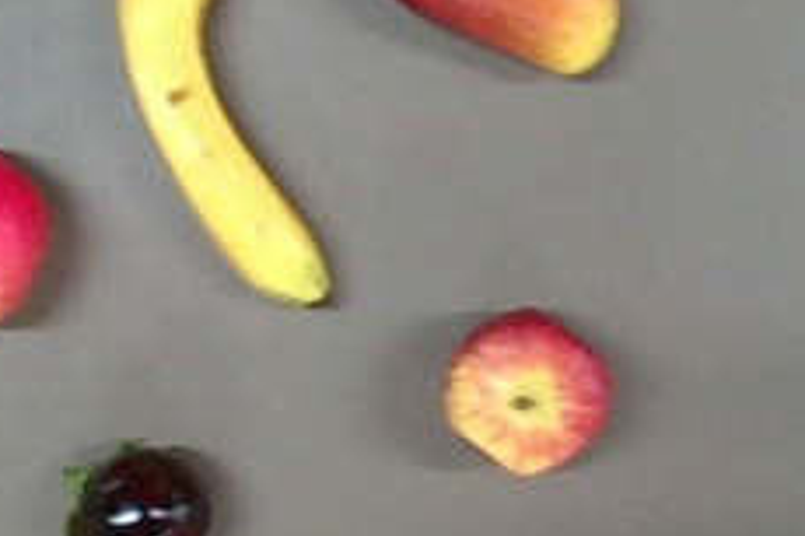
Working left-to-right across the frame, which of the banana at (180, 68) and the apple at (530, 397) gets handled last, the apple at (530, 397) or the banana at (180, 68)?
the apple
For a loop over y counting up from 0 in top-left-origin pixel coordinates, which is reached first, the banana at (180, 68) or the apple at (530, 397)?
the banana
Taking x as the pixel column, increasing rightward, which object would argmax over x return: the banana at (180, 68) or the apple at (530, 397)?
the apple
